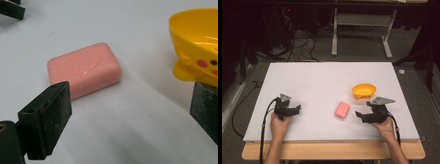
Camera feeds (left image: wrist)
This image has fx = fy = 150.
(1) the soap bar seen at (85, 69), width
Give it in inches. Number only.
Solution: 3.0
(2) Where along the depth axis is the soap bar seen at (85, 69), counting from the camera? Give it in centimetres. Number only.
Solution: 16.3
